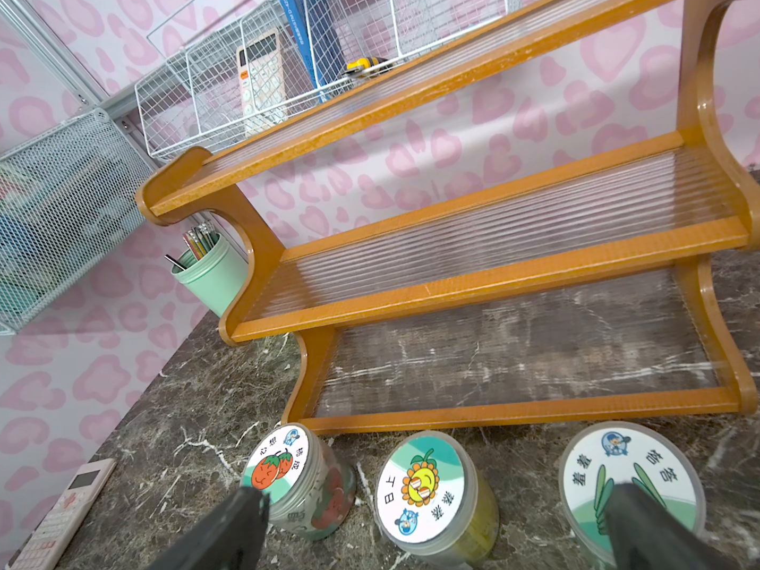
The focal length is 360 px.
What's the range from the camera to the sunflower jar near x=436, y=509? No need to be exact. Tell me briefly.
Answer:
11 inches, roughly.
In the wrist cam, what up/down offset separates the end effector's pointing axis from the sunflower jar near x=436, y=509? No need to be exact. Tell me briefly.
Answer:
Looks like 7 inches down.
